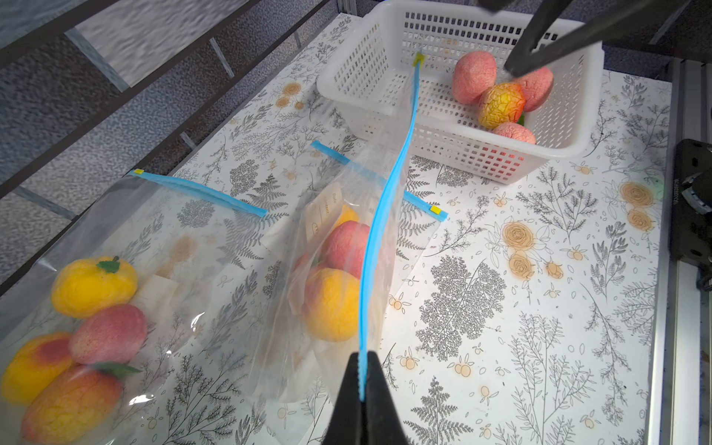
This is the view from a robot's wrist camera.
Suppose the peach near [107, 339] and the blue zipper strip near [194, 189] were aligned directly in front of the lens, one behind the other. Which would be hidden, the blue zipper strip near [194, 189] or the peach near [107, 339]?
the blue zipper strip

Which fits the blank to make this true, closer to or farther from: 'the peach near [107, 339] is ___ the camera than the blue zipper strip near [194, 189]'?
closer to

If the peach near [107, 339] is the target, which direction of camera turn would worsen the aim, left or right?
right

